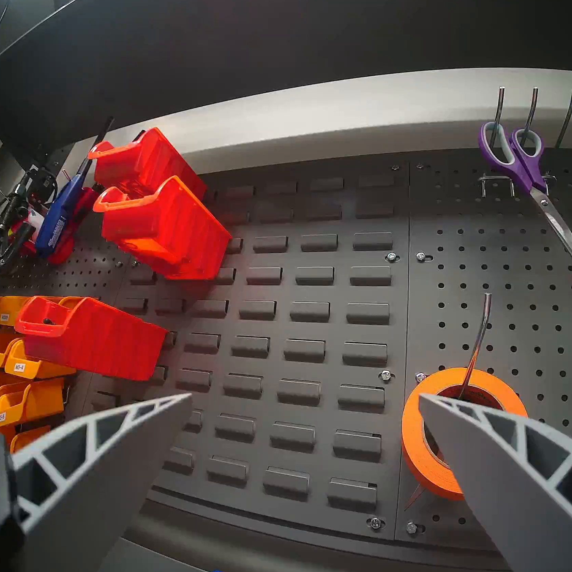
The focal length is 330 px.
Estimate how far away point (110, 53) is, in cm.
52.4
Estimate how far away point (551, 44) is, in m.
0.41
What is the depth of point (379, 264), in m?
0.42
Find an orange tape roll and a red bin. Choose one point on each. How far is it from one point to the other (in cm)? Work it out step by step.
Orange tape roll: at (485, 390), depth ≈ 29.6 cm
Red bin: at (89, 337), depth ≈ 34.1 cm
Offset in the image plane ≈ 40.7 cm
Depth offset = 34.1 - 29.6 = 4.5 cm
Distance = √(offset in the image plane² + depth offset²) = √(40.7² + 4.5²) = 40.9 cm
